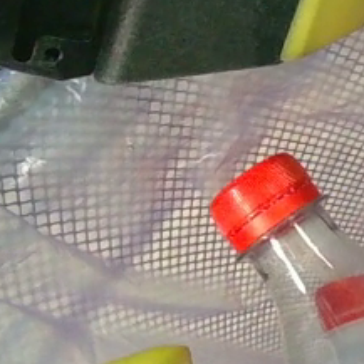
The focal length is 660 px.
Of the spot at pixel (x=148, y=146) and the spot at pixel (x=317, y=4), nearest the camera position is the spot at pixel (x=317, y=4).
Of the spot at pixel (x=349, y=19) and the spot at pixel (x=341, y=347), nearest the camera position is the spot at pixel (x=349, y=19).
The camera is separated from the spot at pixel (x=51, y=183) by 6.4 inches.
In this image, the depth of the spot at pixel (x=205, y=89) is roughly 6.6 inches.
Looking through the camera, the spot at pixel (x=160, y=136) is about 6.7 inches away.
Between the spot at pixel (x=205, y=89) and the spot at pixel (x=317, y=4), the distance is 1.8 inches.
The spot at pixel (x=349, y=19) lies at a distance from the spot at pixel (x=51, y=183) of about 3.1 inches.
